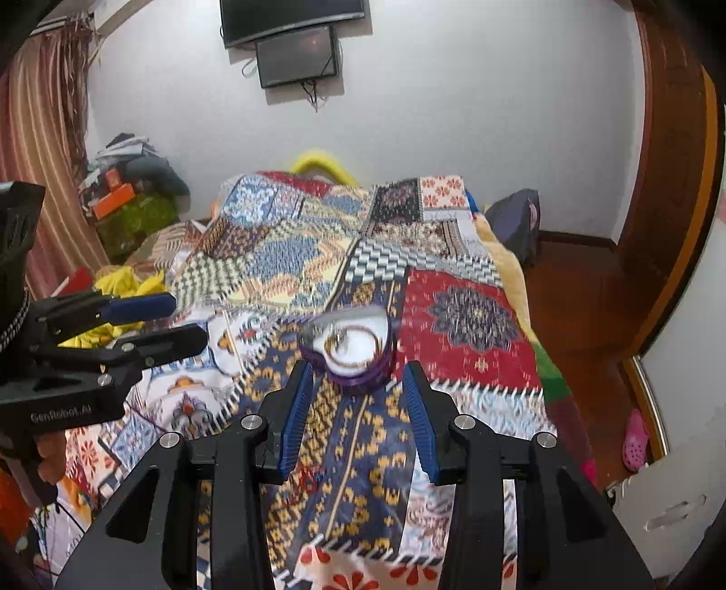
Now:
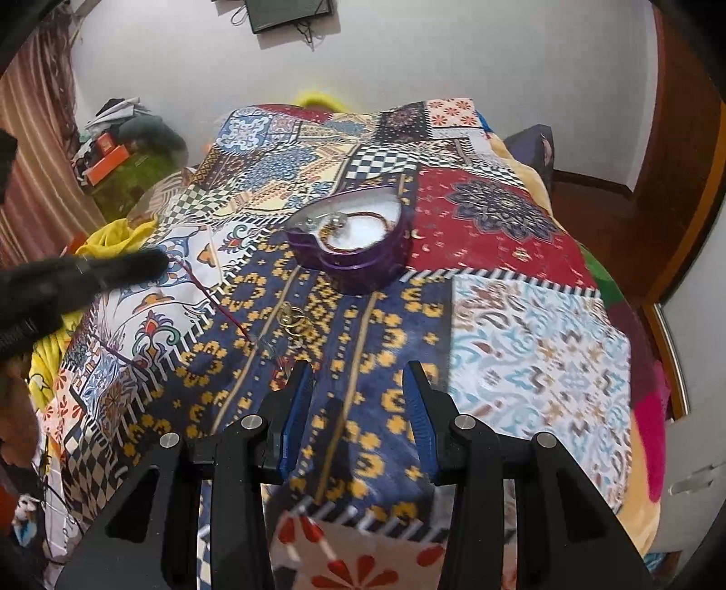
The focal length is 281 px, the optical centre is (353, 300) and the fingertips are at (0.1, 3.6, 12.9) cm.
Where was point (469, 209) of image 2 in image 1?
[444, 323]
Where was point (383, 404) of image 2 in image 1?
[370, 478]
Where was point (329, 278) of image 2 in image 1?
[331, 381]
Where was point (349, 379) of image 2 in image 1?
[347, 461]
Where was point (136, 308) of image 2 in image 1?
[170, 388]
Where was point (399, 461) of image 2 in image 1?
[380, 514]
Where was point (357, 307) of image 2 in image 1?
[353, 409]
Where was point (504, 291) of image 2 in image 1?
[461, 399]
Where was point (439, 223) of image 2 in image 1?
[418, 337]
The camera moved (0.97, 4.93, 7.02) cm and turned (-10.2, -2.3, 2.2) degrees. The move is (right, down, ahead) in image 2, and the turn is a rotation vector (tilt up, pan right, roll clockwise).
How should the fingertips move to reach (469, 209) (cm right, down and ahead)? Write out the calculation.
In image 1: (444, 323)
Lens distortion: too large to triangulate
Depth by eye ≈ 22.9 cm
Right of the camera ≈ 10.4 cm
Down from the camera ≈ -8.1 cm
Offset = (right, down, depth) − fingertips = (10.4, -8.1, 22.9) − (0.1, 3.6, 12.9) = (10.3, -11.7, 10.0) cm
Between the fingers? no
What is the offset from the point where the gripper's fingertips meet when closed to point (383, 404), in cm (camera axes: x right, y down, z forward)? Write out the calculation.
In image 1: (370, 478)
Lens distortion: too large to triangulate
Depth by eye ≈ 13.5 cm
Right of the camera ≈ 1.5 cm
Down from the camera ≈ 5.3 cm
Offset = (right, down, depth) − fingertips = (1.5, 5.3, 13.5) − (0.1, 3.6, 12.9) = (1.4, 1.7, 0.6) cm
Between the fingers? maybe
